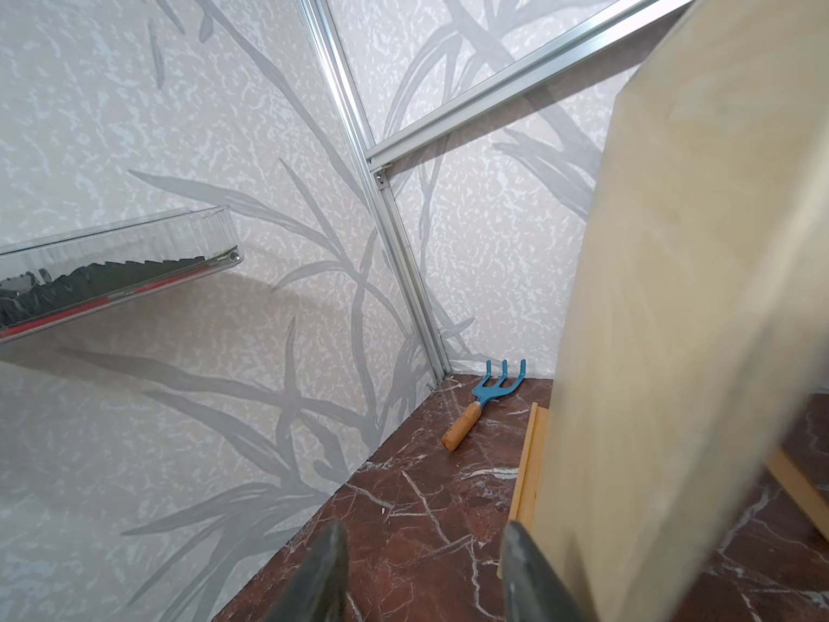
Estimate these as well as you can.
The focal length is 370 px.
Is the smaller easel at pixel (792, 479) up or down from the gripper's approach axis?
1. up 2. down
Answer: 2. down
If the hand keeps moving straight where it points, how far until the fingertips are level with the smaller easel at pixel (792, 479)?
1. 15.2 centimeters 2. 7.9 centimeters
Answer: 1. 15.2 centimeters
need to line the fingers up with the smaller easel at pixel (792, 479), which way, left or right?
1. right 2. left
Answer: 1. right
